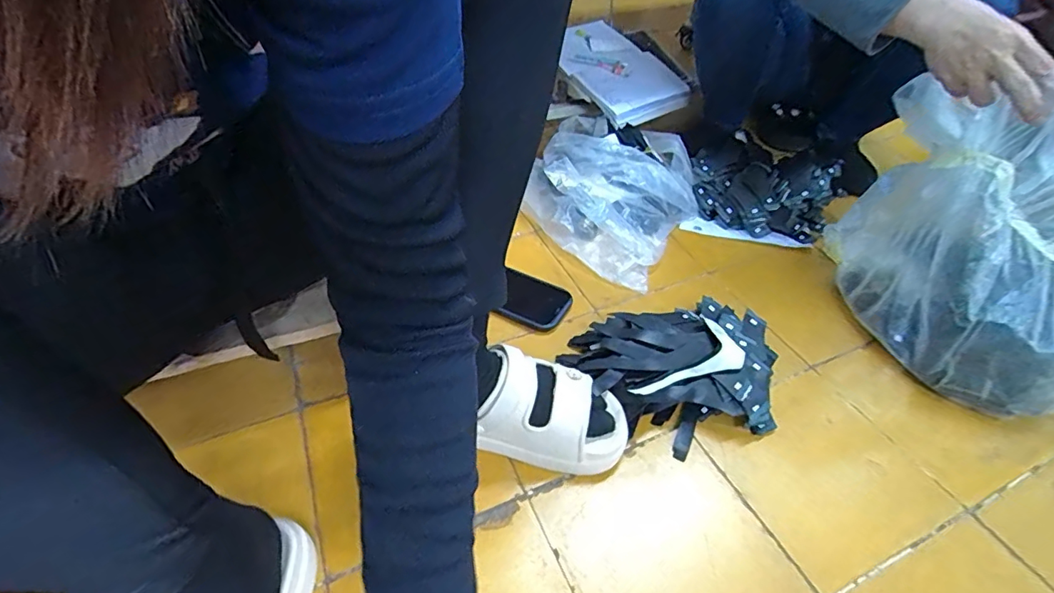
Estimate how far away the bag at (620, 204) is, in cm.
84.2
